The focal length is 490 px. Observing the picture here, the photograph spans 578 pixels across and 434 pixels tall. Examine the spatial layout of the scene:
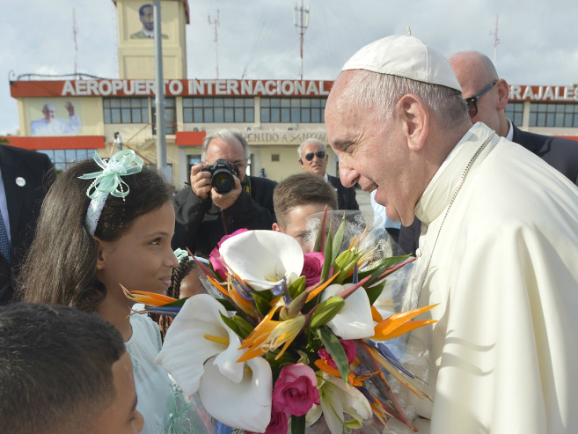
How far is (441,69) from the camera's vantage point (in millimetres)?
1765

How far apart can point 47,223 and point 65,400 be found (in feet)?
3.30

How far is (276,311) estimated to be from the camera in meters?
1.31

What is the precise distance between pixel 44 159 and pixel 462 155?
10.7 feet

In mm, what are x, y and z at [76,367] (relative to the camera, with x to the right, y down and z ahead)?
(-504, 357, 1146)

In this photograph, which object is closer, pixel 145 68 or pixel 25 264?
pixel 25 264

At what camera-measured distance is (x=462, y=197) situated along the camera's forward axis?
1.67m

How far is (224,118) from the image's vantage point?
35891 mm

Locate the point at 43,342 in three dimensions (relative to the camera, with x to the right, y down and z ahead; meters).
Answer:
(-0.57, 0.29, 1.12)

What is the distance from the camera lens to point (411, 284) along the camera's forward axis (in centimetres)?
178

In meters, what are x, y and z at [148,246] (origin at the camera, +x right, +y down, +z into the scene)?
(-0.58, 0.12, 1.98)

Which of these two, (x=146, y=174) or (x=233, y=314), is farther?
(x=146, y=174)

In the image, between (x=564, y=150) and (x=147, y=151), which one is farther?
(x=147, y=151)

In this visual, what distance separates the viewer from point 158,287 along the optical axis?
6.53ft

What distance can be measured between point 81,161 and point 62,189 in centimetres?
19

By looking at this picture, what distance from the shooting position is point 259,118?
3590 centimetres

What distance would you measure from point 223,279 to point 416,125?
2.75 feet

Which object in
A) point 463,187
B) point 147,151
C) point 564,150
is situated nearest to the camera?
point 463,187

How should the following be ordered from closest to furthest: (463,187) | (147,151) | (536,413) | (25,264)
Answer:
(536,413), (463,187), (25,264), (147,151)

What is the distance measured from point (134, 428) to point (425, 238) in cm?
131

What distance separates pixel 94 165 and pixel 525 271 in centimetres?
171

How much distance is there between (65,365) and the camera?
1.12m

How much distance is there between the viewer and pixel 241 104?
35882mm
